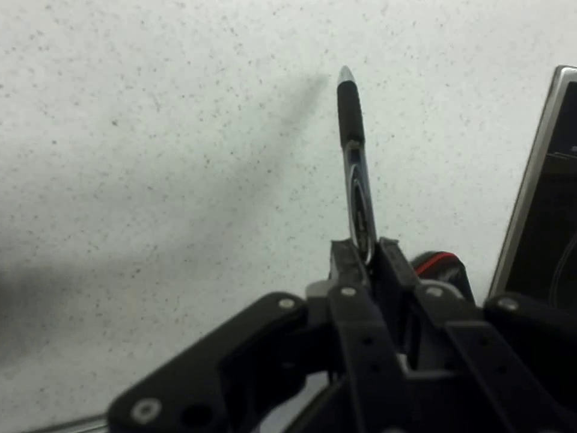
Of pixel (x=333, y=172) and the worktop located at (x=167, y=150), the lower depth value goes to the worktop located at (x=167, y=150).
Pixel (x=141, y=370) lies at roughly 27.0 centimeters from the camera.
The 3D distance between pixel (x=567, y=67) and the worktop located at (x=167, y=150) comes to 30.3 centimeters.
